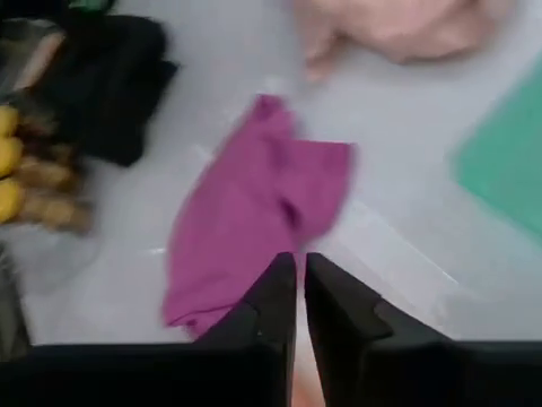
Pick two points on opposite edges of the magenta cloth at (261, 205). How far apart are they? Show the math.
True size ≈ 20.6 cm
Edge pixels: (178, 324), (308, 141)
Size in the image = √((308 − 178)² + (324 − 141)²) = 224 px
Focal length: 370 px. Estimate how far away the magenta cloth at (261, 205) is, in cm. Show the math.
Depth = focal length × true size / size in the image = 370 × 20.6 / 224 = 34.0 cm
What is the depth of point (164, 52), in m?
0.478
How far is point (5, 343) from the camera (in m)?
0.539
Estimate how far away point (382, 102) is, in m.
0.314
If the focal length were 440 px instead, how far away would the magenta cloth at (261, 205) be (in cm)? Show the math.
Depth = focal length × true size / size in the image = 440 × 20.6 / 224 = 40.5 cm
